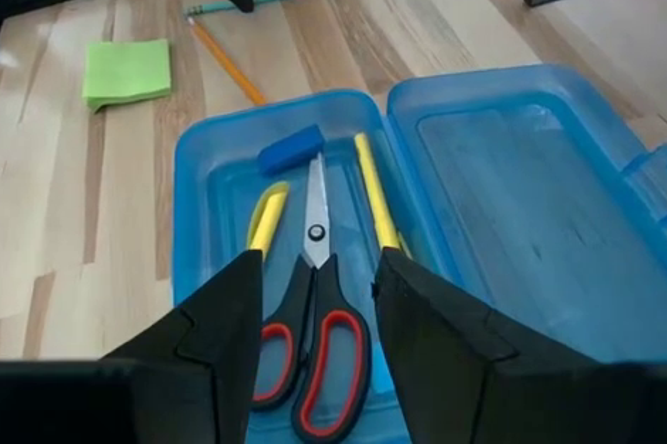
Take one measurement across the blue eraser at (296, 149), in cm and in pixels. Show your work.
Physical size ≈ 5.0 cm
Edges: (260, 168), (322, 137)
Size in pixels = sqrt((322 - 260)^2 + (168 - 137)^2) = 69 px
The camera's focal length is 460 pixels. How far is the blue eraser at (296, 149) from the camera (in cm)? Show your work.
Depth = focal length * physical size / size in pixels = 460 * 5.0 / 69 = 33.3 cm
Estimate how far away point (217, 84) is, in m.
0.41
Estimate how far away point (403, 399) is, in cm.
8.6
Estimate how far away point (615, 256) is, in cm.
25.8
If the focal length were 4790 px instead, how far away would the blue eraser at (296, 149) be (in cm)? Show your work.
Depth = focal length * physical size / size in pixels = 4790 * 5.0 / 69 = 347.1 cm
